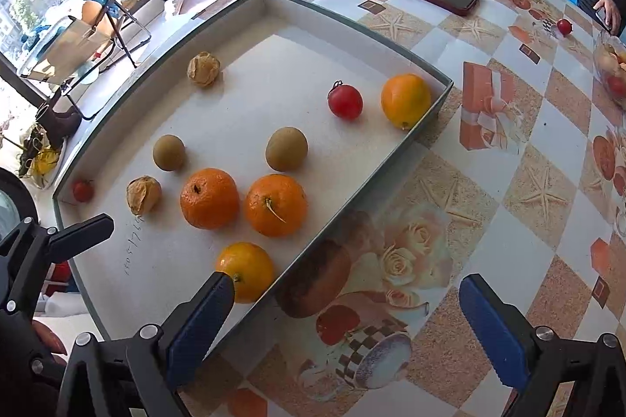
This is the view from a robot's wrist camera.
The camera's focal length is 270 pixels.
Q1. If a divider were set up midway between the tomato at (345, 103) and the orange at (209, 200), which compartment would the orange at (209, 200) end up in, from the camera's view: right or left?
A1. Left.

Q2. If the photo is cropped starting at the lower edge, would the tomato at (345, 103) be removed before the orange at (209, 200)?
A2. No.

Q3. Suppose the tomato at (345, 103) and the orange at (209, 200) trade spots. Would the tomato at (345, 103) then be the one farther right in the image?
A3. No.

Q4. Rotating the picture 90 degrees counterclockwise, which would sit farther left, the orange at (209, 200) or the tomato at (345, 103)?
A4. The tomato.

